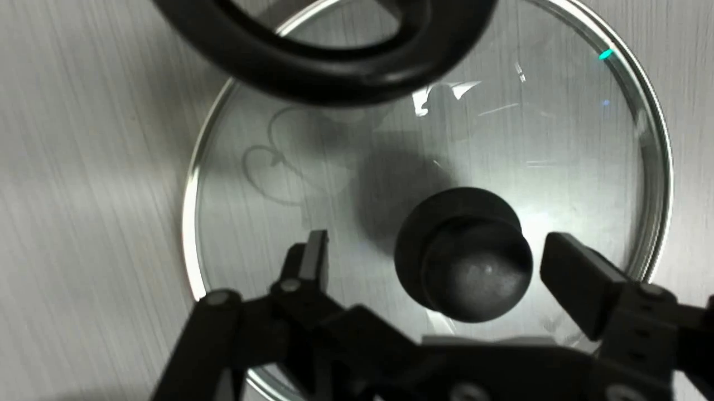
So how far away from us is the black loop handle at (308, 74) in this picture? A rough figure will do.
8 centimetres

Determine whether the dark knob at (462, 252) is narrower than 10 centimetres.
yes

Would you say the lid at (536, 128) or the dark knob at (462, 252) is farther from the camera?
the lid

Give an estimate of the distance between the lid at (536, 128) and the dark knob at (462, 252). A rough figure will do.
9 centimetres

